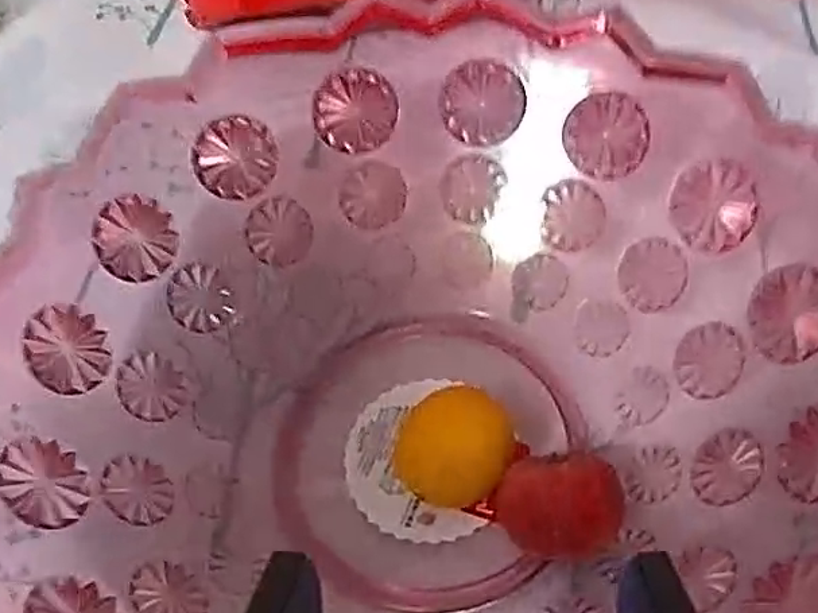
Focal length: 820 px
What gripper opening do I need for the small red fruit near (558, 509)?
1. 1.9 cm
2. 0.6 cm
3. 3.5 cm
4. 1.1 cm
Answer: 3
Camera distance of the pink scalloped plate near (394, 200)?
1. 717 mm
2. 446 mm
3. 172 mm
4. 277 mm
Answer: 4
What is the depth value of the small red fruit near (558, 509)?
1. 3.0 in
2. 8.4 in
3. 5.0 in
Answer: 2
